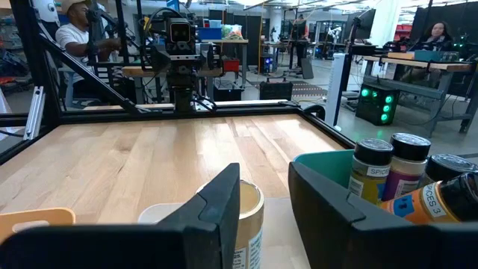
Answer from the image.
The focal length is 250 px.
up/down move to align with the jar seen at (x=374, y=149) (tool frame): Down 3 inches.
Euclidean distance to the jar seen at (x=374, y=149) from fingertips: 10 inches.
